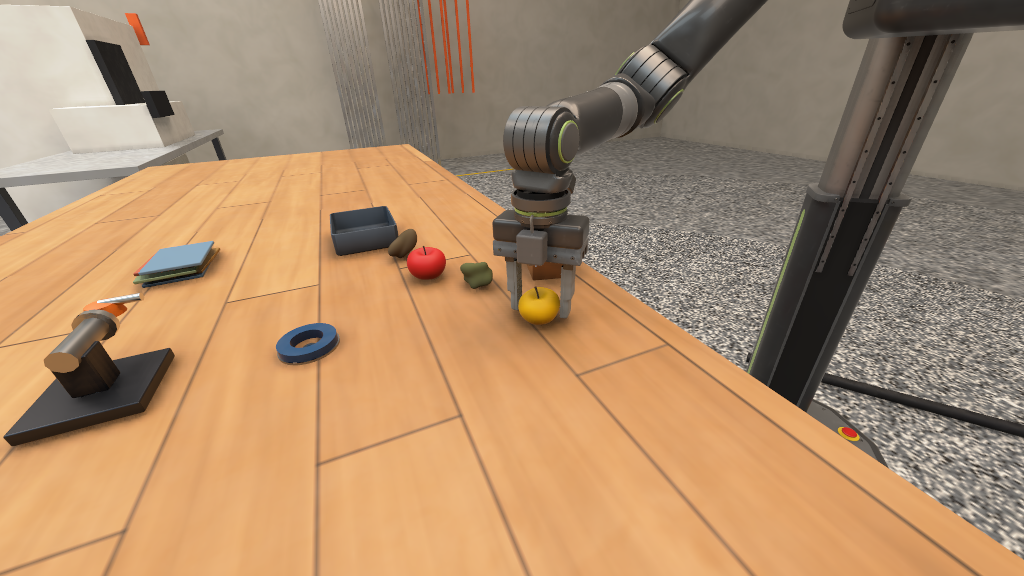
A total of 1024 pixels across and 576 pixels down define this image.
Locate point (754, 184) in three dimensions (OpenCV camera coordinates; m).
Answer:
(2.813, -1.201, 4.437)

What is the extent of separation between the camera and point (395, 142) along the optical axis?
606.4 centimetres

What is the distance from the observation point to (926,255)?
264.7 centimetres

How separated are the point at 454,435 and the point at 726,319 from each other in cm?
206.4

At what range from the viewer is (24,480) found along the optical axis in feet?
1.06

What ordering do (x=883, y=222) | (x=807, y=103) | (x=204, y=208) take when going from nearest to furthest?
1. (x=883, y=222)
2. (x=204, y=208)
3. (x=807, y=103)

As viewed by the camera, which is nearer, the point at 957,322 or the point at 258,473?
the point at 258,473

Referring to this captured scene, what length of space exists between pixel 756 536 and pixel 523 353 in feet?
0.86

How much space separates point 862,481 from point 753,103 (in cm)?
755.5

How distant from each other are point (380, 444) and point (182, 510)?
149 millimetres

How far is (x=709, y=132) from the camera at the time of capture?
6989 millimetres

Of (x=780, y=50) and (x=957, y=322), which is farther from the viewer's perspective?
(x=780, y=50)

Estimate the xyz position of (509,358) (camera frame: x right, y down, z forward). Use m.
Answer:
(-0.003, 0.082, 0.447)

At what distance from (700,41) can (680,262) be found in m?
2.31

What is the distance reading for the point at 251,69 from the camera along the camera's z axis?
5.00m

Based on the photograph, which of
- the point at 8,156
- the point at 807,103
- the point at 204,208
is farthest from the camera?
the point at 807,103

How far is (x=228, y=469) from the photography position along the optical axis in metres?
0.33

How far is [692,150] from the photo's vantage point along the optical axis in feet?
21.34

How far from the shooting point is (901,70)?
2.262 feet

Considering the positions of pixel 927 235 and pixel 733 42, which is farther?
pixel 733 42

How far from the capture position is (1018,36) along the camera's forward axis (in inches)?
146.26

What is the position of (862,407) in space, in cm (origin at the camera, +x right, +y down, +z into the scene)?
(135.8, 46.3, 148.2)

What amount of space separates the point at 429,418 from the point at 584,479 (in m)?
0.15
